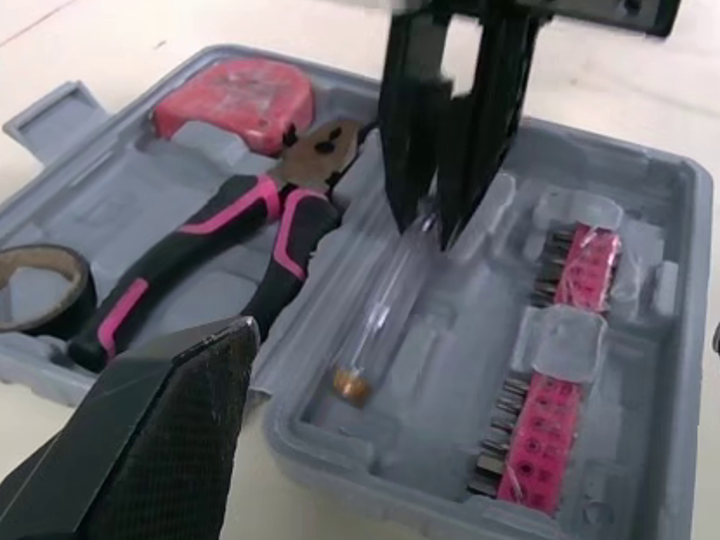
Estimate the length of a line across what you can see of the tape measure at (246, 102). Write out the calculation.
Real size: about 6.4 cm
Opposite edges: (171, 90), (313, 114)
Size in pixels = sqrt((313 - 171)^2 + (114 - 90)^2) = 144 px
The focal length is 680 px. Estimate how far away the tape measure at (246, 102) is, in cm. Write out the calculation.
Depth = focal length * real size / size in pixels = 680 * 6.4 / 144 = 30.2 cm
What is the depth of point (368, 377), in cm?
21.2
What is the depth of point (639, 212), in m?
0.284
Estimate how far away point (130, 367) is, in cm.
7.6
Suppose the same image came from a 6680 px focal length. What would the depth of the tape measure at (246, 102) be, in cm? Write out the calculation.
Depth = focal length * real size / size in pixels = 6680 * 6.4 / 144 = 296.9 cm
